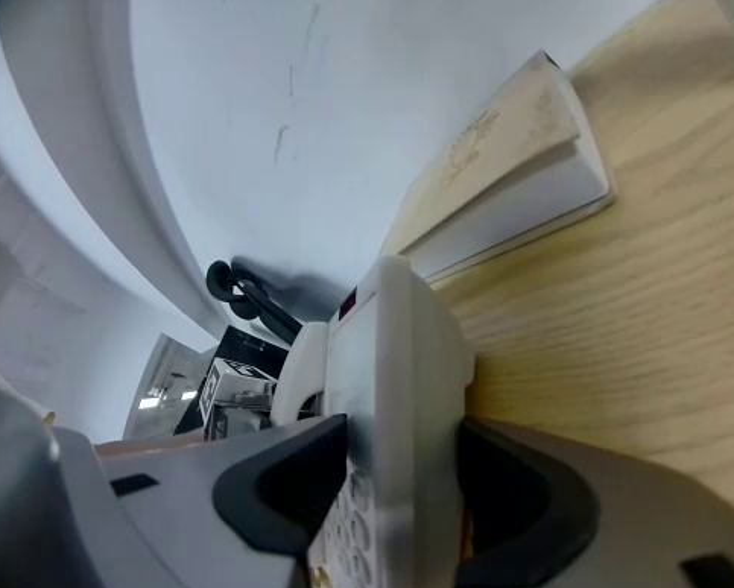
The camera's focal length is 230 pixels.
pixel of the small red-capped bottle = not visible
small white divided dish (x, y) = no small white divided dish in this image
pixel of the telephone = (394,429)
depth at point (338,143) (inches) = 12
